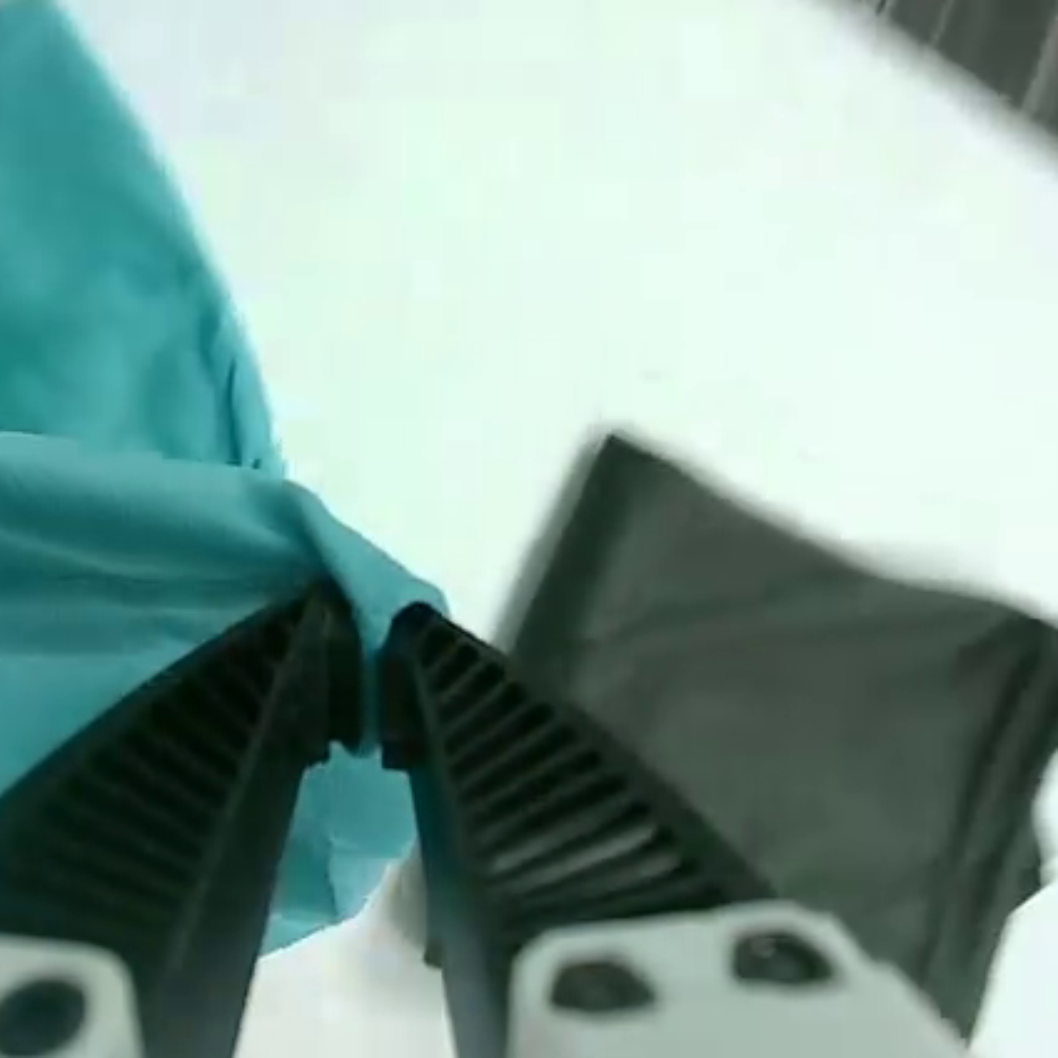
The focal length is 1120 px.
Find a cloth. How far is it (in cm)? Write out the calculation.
Position in the image: (859, 722)
Edges: (527, 612), (1039, 842)
Size in pixels = √((1039 - 527)² + (842 - 612)²) = 561 px
True size ≈ 17.1 cm
Distance from the camera = focal length · true size / size in pixels = 1120 · 17.1 / 561 = 34.1 cm
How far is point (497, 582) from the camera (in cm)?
33.1
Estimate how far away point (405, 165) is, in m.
0.344
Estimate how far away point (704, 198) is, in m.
0.368
